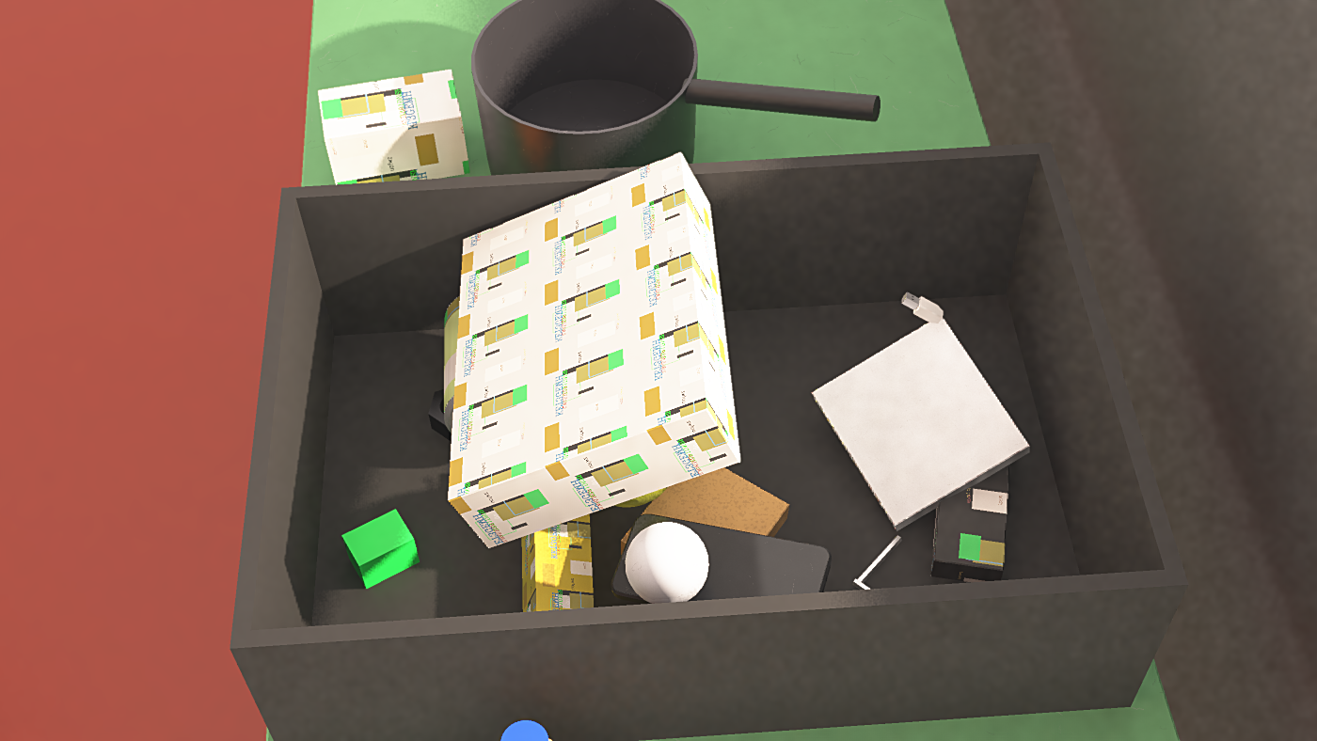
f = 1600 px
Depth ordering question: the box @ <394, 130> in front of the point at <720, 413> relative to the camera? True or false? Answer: false
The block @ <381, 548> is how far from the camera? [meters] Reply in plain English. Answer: From where the picture was taken, the block @ <381, 548> is about 1.189 metres away.
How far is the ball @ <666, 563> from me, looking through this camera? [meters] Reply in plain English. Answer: In camera coordinates, the ball @ <666, 563> has a depth of 1.059 metres.
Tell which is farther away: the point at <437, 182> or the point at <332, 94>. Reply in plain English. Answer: Out of the point at <437, 182> and the point at <332, 94>, the one further from the camera is the point at <332, 94>.
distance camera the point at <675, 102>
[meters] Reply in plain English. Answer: The depth of the point at <675, 102> is 1.373 metres.
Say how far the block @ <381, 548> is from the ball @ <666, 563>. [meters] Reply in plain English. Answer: The block @ <381, 548> and the ball @ <666, 563> sit about 0.248 metres from each other.
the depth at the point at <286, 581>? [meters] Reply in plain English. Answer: Relative to the camera, the point at <286, 581> sits at a depth of 1.109 metres.
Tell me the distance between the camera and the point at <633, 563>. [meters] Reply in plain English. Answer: The point at <633, 563> has a depth from the camera of 1.070 metres.
